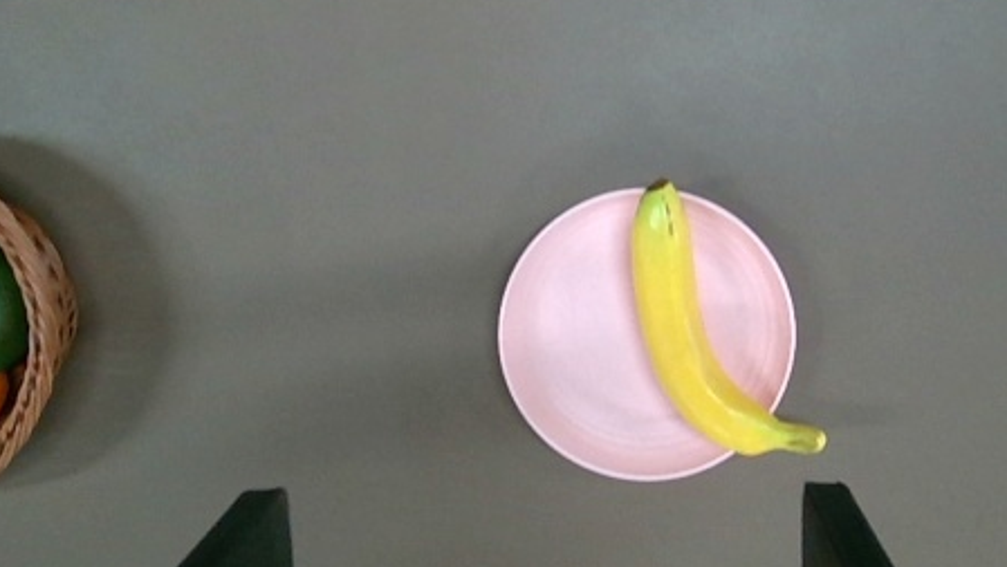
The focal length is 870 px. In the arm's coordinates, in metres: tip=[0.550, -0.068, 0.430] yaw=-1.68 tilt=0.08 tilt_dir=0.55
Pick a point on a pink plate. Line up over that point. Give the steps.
Pink plate: at (581, 382)
Going straight down, the gripper lands at: (612, 239)
Offset right in the picture ~ -0.022 m
Offset up in the picture ~ -0.098 m
Picture right, in the arm's axes = (cos(yaw), sin(yaw)) = (cos(-1.68), sin(-1.68)) = (-0.109, -0.994)
Picture up, in the arm's axes = (-sin(yaw), cos(yaw)) = (0.994, -0.109)
Move = offset right * picture right + offset up * picture up = -0.022 * (-0.109, -0.994) + (-0.098) * (0.994, -0.109) = (-0.095, 0.033) m
Target = tip + move = (0.550, -0.068) + (-0.095, 0.033) = (0.455, -0.035) m
Length of the move = sqrt((-0.095)**2 + 0.033**2) = 0.101 m
Lined up to begin with (within 0.02 m)? 0.101 >= 0.02, so no
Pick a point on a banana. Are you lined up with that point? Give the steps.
Banana: at (696, 382)
Going straight down, the gripper lands at: (612, 239)
Offset right in the picture ~ 0.054 m
Offset up in the picture ~ -0.093 m
Picture right, in the arm's axes = (cos(yaw), sin(yaw)) = (cos(-1.68), sin(-1.68)) = (-0.109, -0.994)
Picture up, in the arm's axes = (-sin(yaw), cos(yaw)) = (0.994, -0.109)
Move = offset right * picture right + offset up * picture up = 0.054 * (-0.109, -0.994) + (-0.093) * (0.994, -0.109) = (-0.098, -0.044) m
Target = tip + move = (0.550, -0.068) + (-0.098, -0.044) = (0.452, -0.112) m
Length of the move = sqrt((-0.098)**2 + (-0.044)**2) = 0.107 m
Lined up (within 0.02 m)? 0.107 >= 0.02, so no
